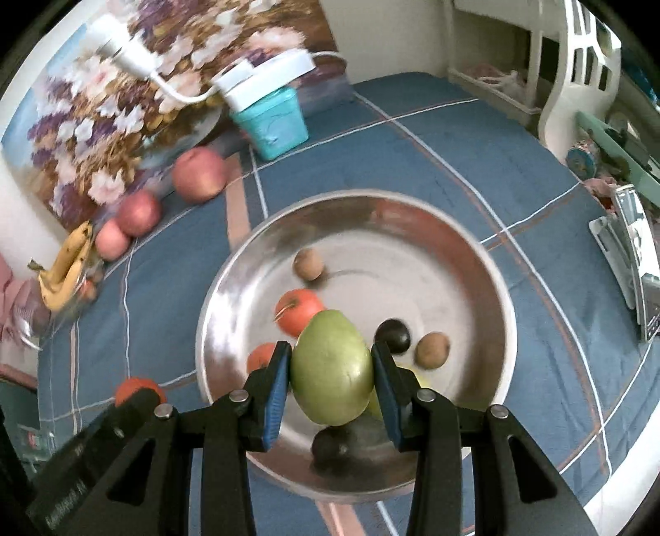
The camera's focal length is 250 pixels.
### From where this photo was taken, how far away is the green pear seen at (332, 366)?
9.2 centimetres

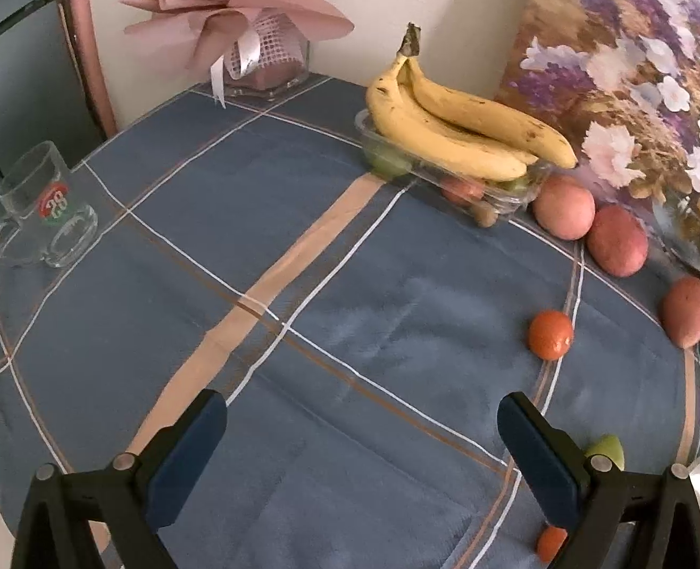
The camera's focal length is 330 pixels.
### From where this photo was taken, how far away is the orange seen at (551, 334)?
20.3 centimetres

